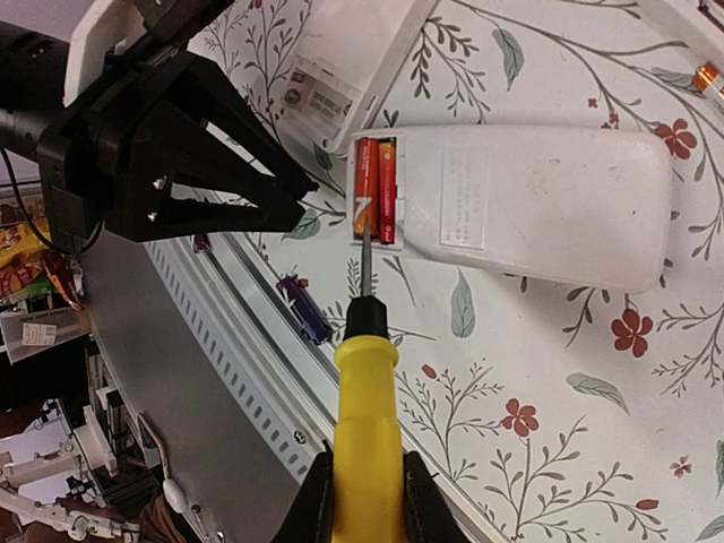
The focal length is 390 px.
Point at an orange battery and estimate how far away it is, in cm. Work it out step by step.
Position in the image: (368, 152)
Endpoints: (365, 138), (365, 223)
Span in the image = 223 - 138 = 85 px
Actual span ~ 3.7 cm
Distance = focal length * actual span / span in the image = 390 * 3.7 / 85 = 17.0 cm
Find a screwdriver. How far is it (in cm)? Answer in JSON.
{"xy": [368, 438], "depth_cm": 8.3}
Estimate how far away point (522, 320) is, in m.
0.149
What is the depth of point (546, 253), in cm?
12.1
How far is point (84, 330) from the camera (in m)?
0.598
